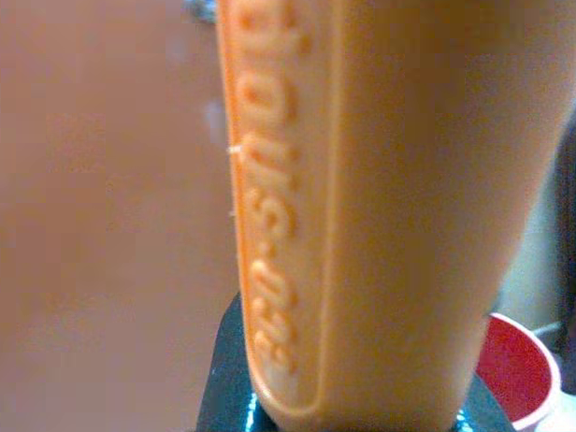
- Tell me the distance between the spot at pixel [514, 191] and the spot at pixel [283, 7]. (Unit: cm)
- ~3.7 centimeters
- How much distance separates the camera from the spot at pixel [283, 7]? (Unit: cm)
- ~4.4 centimeters
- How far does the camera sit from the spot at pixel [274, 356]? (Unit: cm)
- ~6.7 centimeters
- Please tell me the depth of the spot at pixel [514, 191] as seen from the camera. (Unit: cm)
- ~4.9 centimeters
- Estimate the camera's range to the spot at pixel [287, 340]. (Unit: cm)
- ~6.4 centimeters
